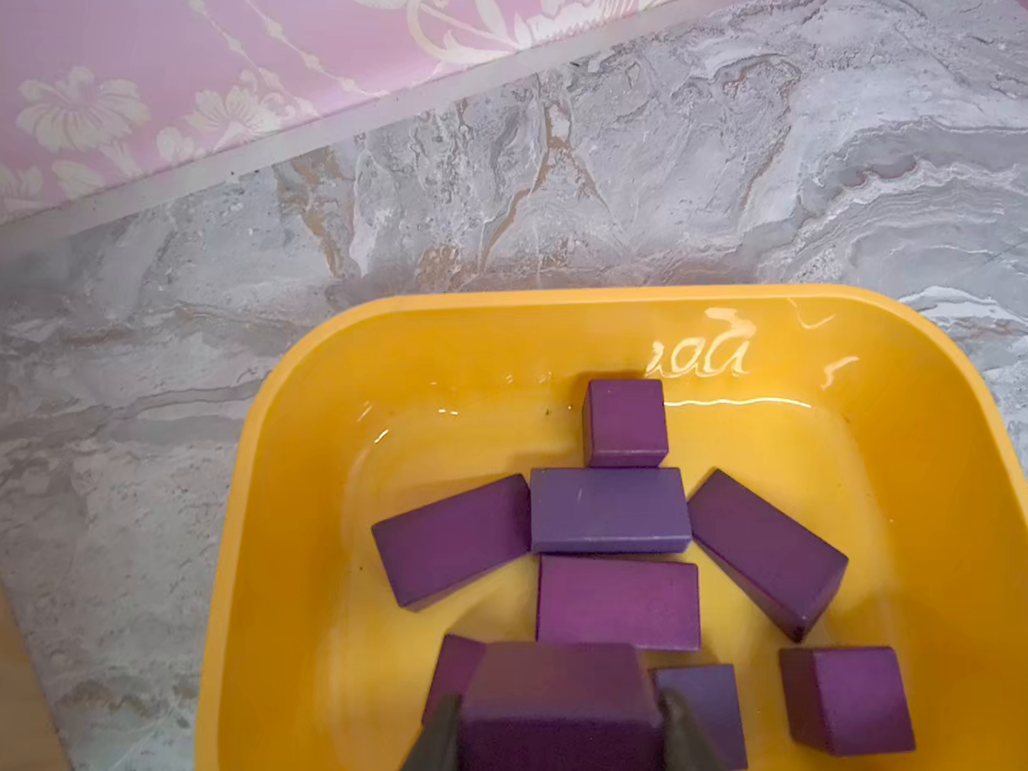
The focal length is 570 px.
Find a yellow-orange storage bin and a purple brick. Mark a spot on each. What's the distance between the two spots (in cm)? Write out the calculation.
Yellow-orange storage bin: at (822, 392), depth ≈ 24.5 cm
Purple brick: at (778, 560), depth ≈ 21.3 cm
Gap across the image ≈ 6.7 cm
Depth gap = 24.5 − 21.3 = 3.2 cm
Straight-line distance = √(gap across the image² + depth gap²) = √(6.7² + 3.2²) = 7.4 cm
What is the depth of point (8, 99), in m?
0.251
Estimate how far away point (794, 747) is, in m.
0.203
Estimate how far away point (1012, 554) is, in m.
0.180
